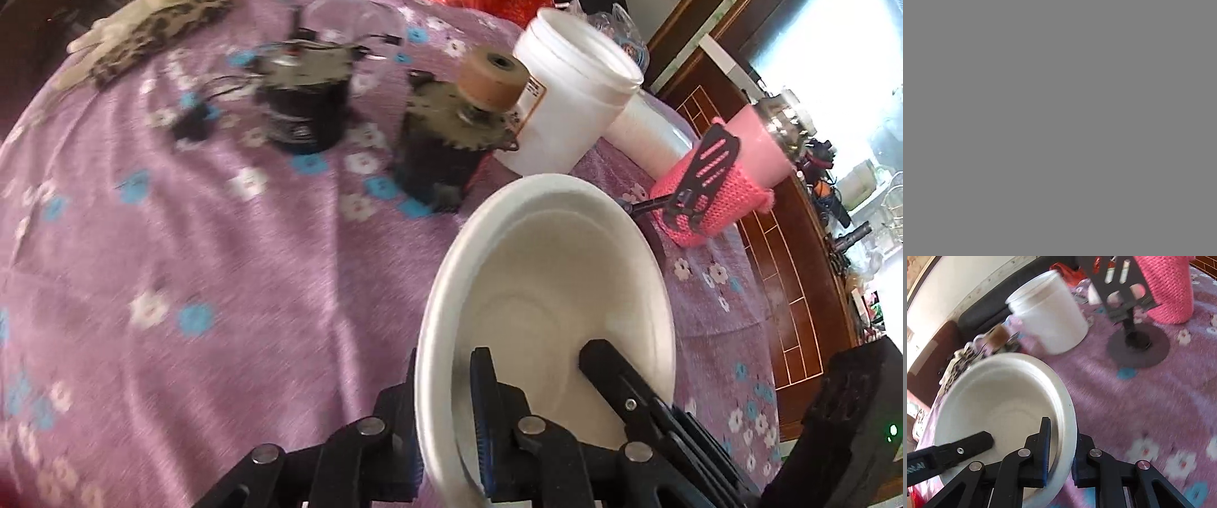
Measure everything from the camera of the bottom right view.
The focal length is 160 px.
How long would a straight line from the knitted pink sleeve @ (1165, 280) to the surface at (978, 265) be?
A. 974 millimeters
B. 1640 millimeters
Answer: B. 1640 millimeters
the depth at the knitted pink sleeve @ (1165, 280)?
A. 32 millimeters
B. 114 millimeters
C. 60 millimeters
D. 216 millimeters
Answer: B. 114 millimeters
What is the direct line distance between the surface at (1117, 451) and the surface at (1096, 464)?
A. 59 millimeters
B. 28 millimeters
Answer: A. 59 millimeters
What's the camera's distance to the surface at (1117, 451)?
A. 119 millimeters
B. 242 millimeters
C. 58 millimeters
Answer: A. 119 millimeters
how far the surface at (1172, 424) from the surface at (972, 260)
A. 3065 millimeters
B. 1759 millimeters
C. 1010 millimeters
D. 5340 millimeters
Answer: B. 1759 millimeters
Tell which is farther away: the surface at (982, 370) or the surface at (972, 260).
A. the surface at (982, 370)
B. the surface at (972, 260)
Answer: B. the surface at (972, 260)
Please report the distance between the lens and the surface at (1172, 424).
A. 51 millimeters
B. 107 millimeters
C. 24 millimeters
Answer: B. 107 millimeters
